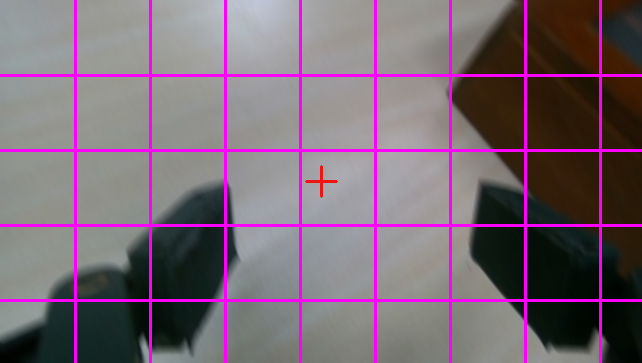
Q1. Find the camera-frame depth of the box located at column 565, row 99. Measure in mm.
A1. 139 mm

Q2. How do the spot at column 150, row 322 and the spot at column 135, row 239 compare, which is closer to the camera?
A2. the spot at column 150, row 322

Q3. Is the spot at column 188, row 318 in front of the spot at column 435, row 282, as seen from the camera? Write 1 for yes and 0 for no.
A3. 1

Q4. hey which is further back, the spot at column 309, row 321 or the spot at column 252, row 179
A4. the spot at column 252, row 179

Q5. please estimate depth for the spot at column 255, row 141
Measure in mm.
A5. 165 mm

